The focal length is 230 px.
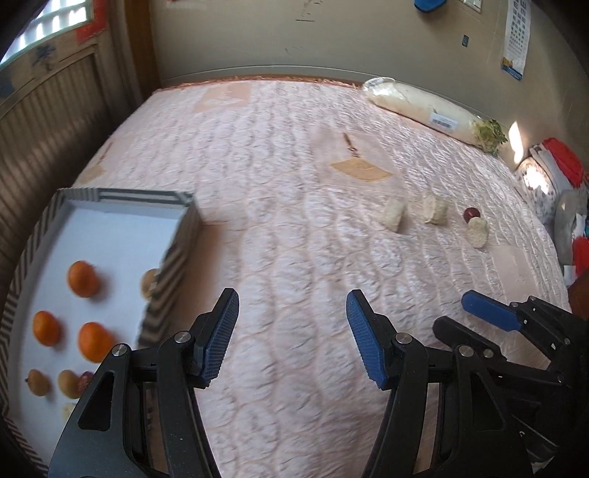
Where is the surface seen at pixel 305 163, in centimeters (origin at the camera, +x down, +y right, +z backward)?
(-8.6, 1.6, -24.5)

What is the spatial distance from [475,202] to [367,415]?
0.294m

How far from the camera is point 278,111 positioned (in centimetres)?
31.6

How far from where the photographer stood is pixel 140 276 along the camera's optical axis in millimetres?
156

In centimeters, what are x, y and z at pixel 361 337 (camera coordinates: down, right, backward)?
(4.3, 3.1, -9.0)

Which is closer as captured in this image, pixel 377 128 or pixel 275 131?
pixel 275 131

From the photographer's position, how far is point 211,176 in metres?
0.224

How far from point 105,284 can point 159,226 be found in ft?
0.251

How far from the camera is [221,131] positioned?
0.908 ft

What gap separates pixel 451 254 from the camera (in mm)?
188

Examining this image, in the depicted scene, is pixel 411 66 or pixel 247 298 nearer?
pixel 247 298

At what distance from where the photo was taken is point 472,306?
0.131m

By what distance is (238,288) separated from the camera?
0.161 m

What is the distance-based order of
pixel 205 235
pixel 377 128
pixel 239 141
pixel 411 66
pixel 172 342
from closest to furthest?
pixel 172 342 → pixel 205 235 → pixel 239 141 → pixel 377 128 → pixel 411 66

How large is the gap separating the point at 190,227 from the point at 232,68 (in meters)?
0.635

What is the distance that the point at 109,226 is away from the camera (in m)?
0.180

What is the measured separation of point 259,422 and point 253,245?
0.134 m
